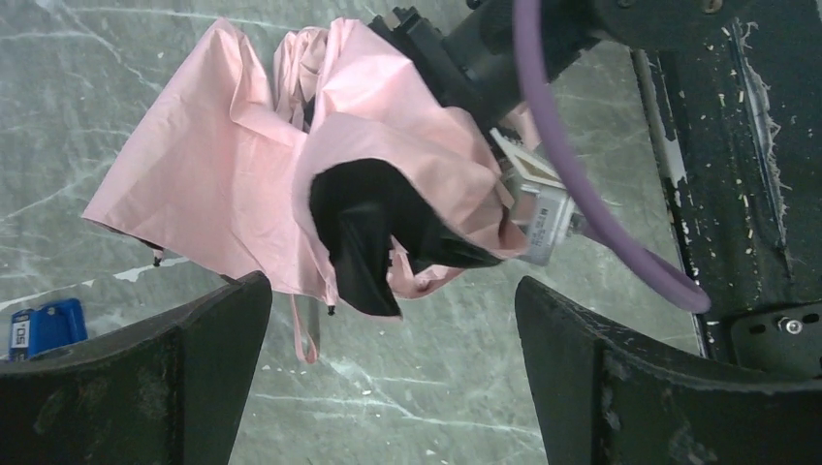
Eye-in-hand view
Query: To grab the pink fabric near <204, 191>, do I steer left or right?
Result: Left.
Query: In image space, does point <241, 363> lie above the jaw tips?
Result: No.
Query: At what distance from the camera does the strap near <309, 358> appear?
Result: Approx. 32.8 cm.
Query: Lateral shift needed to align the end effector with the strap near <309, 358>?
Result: Left 7.3 cm.
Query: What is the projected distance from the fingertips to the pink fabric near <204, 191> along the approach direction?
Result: Approx. 7.9 cm.
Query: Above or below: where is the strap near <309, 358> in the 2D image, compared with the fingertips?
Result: Below.
